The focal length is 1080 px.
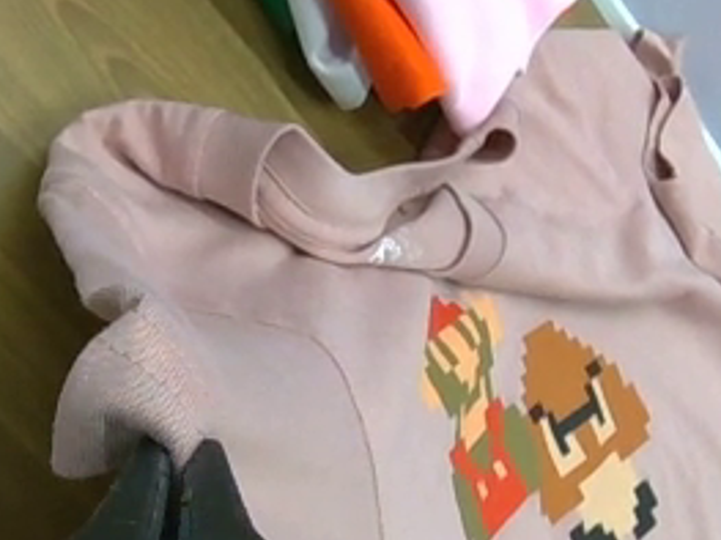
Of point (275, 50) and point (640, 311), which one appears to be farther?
point (640, 311)

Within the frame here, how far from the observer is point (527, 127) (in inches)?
21.65

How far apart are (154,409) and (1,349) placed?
0.602 ft

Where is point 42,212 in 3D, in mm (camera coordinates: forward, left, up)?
(334, 101, 18)

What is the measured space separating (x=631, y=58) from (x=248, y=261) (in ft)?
1.121

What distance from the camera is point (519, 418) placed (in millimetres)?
475

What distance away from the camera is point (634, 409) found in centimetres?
54.3

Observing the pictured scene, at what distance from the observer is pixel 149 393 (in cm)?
15.7

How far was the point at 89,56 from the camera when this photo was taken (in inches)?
14.88

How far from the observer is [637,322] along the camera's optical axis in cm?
56.5

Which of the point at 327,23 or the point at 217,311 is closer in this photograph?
the point at 217,311

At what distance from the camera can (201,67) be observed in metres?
0.415

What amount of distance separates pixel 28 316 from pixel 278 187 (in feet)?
0.336

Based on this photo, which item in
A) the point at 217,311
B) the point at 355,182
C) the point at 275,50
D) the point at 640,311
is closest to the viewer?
the point at 217,311

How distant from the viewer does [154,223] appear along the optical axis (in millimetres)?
362

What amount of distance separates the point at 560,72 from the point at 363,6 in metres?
0.211

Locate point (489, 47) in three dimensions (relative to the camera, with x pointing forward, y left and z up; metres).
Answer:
(0.438, -0.049, 0.087)

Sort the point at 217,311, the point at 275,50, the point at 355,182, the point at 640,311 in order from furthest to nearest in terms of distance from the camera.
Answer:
the point at 640,311
the point at 275,50
the point at 355,182
the point at 217,311

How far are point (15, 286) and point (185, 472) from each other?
0.218 m

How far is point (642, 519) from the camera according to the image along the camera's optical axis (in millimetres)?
518

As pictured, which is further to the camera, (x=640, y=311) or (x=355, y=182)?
(x=640, y=311)

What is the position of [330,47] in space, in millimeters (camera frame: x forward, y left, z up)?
(425, 13, 86)

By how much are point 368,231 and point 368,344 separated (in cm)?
4.4
